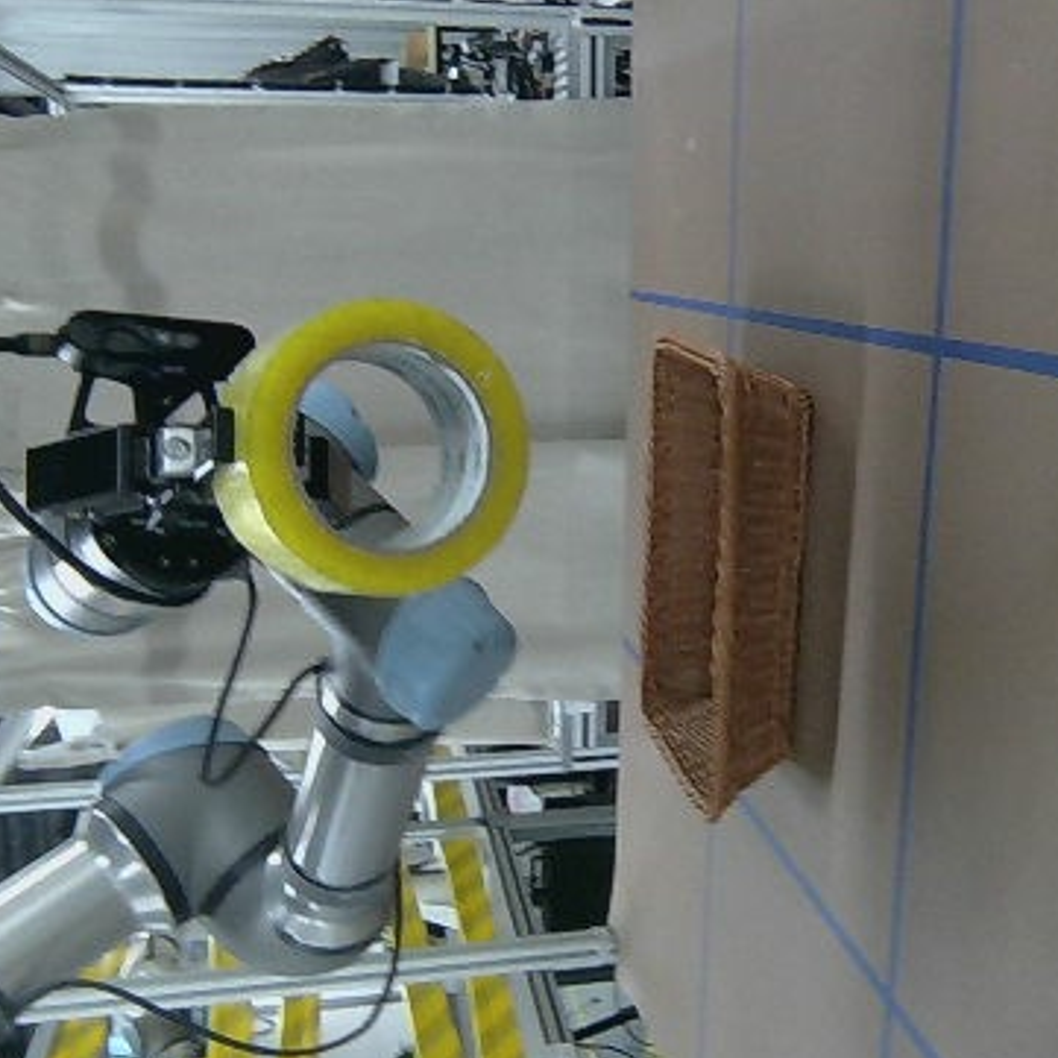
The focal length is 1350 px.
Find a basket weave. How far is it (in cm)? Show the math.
Location: (728, 470)
Edges: (709, 819), (733, 362)
Size in pixels = sqrt((733 - 709)**2 + (819 - 362)**2) = 458 px
Real size ~ 32.3 cm
Depth = focal length * real size / size in pixels = 1350 * 32.3 / 458 = 95.2 cm
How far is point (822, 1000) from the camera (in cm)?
92.4
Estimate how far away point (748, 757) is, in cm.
95.6
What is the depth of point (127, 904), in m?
0.87
